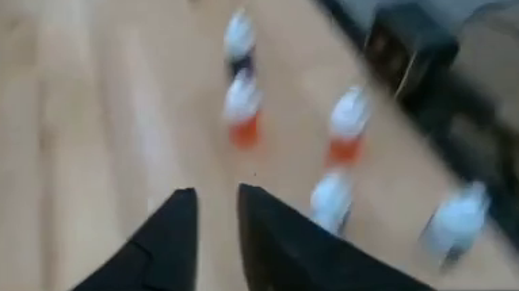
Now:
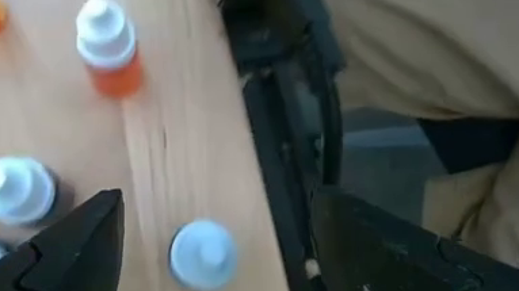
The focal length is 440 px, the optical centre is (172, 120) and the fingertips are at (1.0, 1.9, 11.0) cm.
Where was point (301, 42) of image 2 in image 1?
[463, 103]
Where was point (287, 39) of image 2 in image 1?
[452, 105]
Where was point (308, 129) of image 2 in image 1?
[483, 157]
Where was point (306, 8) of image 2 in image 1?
[459, 88]
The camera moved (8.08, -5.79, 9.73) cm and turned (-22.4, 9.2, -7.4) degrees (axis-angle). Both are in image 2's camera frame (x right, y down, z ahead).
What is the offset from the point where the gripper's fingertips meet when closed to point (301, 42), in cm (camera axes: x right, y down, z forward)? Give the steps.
Match in image 1: (463, 103)
Lens distortion: small
Corrected for the turn = (463, 103) rotated by (22.4, -9.2, 7.4) degrees = (398, -36)
Parallax in x = 398 - 301 = 97 px
Pixels from centre = 398 - 172 = 226 px
Depth = (focal length * move right - pixels from centre * move ahead) / parallax = (440 * 8.08 - 226 * 9.73) / 97 = (3555.2 - 2198.98) / 97 = 1356.22 / 97 = 14.0 cm
Right of the camera = (x - centre x) * depth / focal length = (301 - 172) * 14.0 / 440 = 4.1 cm
Down from the camera = (y - centre y) * depth / focal length = (42 - 120) * 14.0 / 440 = -2.5 cm
From the fingertips = (right, down, depth) - fingertips = (4.1, -2.5, 14.0) - (1.0, 1.9, 11.0) = (3.1, -4.4, 3.0) cm
Between the fingers? no
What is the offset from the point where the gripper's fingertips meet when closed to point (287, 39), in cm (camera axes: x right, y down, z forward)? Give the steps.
Match in image 1: (452, 105)
Lens distortion: small
Corrected for the turn = (452, 105) rotated by (22.4, -9.2, 7.4) degrees = (388, -36)
Parallax in x = 388 - 287 = 101 px
Pixels from centre = 388 - 172 = 216 px
Depth = (focal length * move right - pixels from centre * move ahead) / parallax = (440 * 8.08 - 216 * 9.73) / 101 = (3555.2 - 2101.68) / 101 = 1453.52 / 101 = 14.4 cm
Right of the camera = (x - centre x) * depth / focal length = (287 - 172) * 14.4 / 440 = 3.8 cm
Down from the camera = (y - centre y) * depth / focal length = (39 - 120) * 14.4 / 440 = -2.7 cm
From the fingertips = (right, down, depth) - fingertips = (3.8, -2.7, 14.4) - (1.0, 1.9, 11.0) = (2.8, -4.6, 3.4) cm
Between the fingers? no
